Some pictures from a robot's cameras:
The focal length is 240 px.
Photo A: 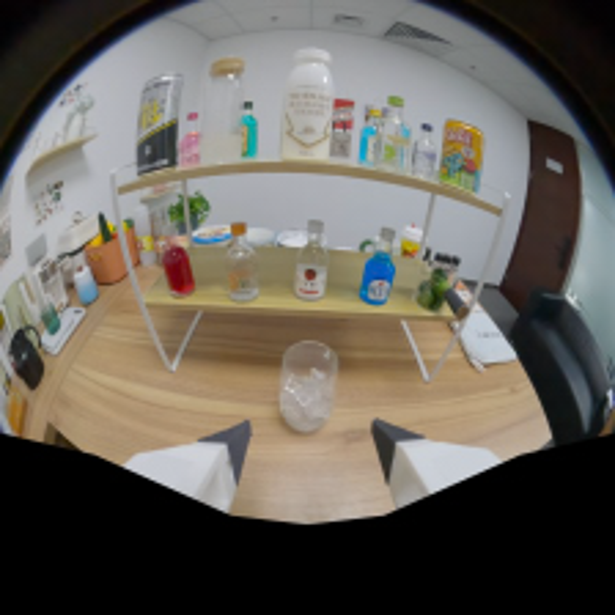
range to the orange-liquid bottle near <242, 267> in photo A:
26.7 cm.
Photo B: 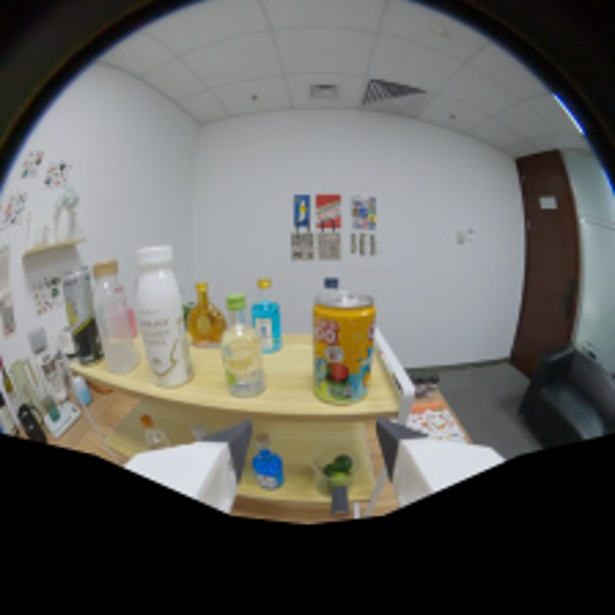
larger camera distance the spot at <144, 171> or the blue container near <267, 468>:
The spot at <144, 171>.
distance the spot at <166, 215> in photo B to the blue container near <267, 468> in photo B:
187.0 cm.
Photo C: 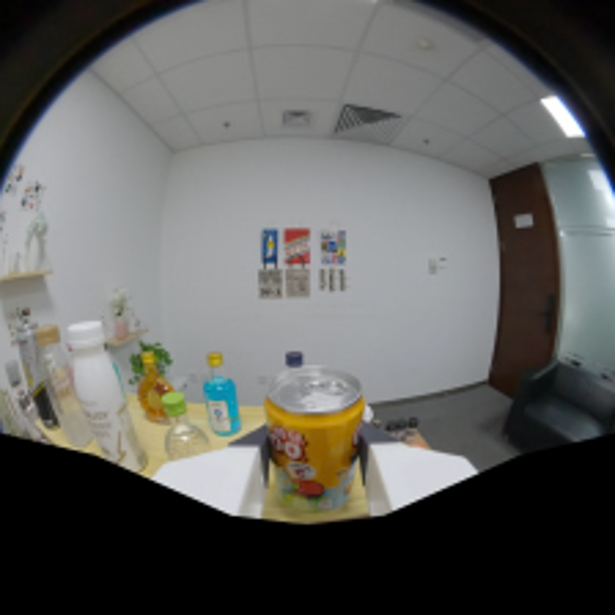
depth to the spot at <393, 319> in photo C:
203.6 cm.
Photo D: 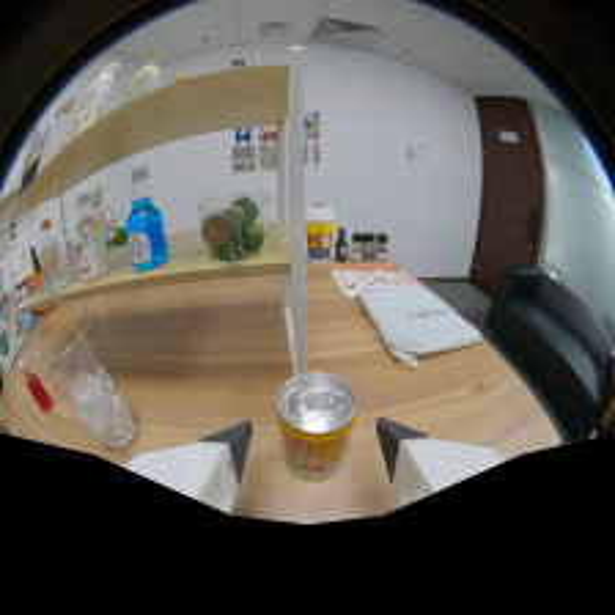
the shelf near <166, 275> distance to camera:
17.6 cm.
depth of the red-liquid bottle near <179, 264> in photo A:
26.7 cm.
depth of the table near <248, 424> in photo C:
27.2 cm.
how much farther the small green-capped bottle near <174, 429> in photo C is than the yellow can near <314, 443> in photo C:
5.2 cm.
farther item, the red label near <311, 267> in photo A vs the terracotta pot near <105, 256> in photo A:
The terracotta pot.
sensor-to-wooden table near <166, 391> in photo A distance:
34.5 cm.
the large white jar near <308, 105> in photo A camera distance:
16.5 cm.
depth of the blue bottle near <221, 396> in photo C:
23.4 cm.
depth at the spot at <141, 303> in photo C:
152.8 cm.
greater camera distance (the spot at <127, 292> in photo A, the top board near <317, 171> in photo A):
The spot at <127, 292> in photo A.
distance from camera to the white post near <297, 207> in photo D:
16.5 cm.
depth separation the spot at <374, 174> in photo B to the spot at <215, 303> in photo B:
32.8 cm.
